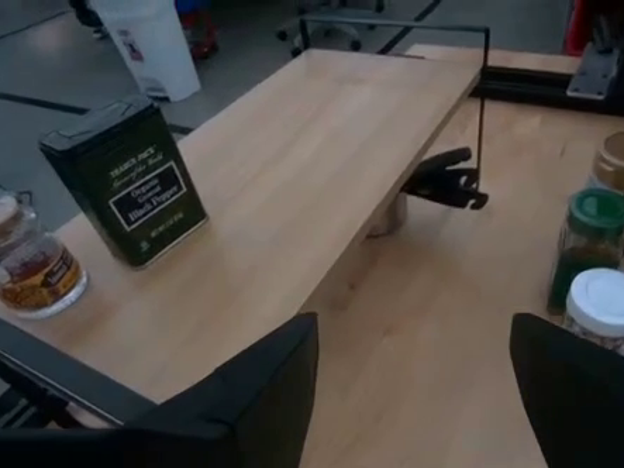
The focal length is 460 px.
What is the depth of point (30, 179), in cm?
213.5
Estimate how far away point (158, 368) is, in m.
0.220
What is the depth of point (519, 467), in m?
0.309
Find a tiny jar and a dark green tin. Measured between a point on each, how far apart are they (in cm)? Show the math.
Tiny jar: pixel (13, 254), depth ≈ 23.1 cm
Dark green tin: pixel (130, 178), depth ≈ 24.5 cm
Offset across the image ≈ 6.7 cm
Depth offset = 24.5 - 23.1 = 1.4 cm
Distance = sqrt(offset across the image^2 + depth offset^2) = sqrt(6.7^2 + 1.4^2) = 6.8 cm
